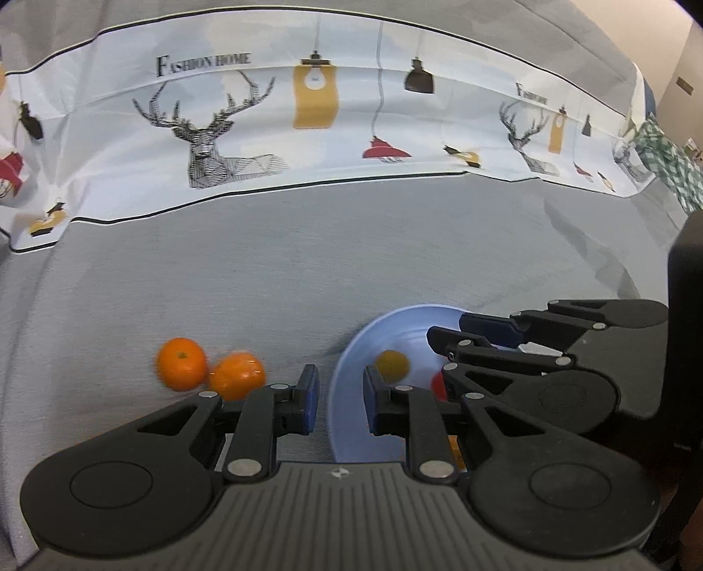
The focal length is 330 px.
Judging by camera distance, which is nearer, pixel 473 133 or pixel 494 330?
pixel 494 330

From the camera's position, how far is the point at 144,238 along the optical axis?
28.9cm

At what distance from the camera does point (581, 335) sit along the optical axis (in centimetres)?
14.1

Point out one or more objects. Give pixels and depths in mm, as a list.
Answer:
- grey-clothed counter [352,272]: 318 mm
- yellow fruit [392,363]: 248 mm
- light blue plate [347,395]: 235 mm

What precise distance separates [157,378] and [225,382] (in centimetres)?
6.4

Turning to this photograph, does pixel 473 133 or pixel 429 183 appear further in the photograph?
pixel 473 133

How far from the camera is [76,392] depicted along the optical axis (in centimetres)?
19.1

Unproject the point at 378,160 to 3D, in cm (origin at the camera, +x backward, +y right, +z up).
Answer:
(-44.2, 5.1, 19.3)

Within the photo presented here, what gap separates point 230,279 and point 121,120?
0.29 m

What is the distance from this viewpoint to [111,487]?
44mm

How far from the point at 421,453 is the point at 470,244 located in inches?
13.90

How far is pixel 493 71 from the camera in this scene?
45.7cm

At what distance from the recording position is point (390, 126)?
1.545 ft

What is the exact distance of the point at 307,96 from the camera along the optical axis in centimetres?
40.0

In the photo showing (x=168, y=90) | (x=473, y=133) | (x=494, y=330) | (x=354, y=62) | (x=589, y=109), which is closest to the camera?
(x=494, y=330)

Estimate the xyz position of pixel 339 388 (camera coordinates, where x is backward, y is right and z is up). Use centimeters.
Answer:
(-22.9, -0.3, -6.8)

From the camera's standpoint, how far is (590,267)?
0.42m

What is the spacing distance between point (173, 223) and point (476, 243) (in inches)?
13.86
